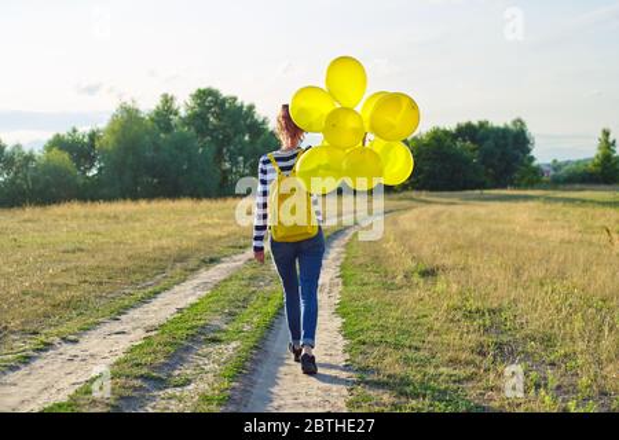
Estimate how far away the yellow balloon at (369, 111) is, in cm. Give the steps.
Edges: (385, 91), (367, 131)
Actual size: about 41.9 cm
Size in pixels = sqrt((385 - 367)^2 + (131 - 91)^2) = 44 px
Focal length: about 660 px
Distance = focal length * actual size / size in pixels = 660 * 41.9 / 44 = 628.5 cm
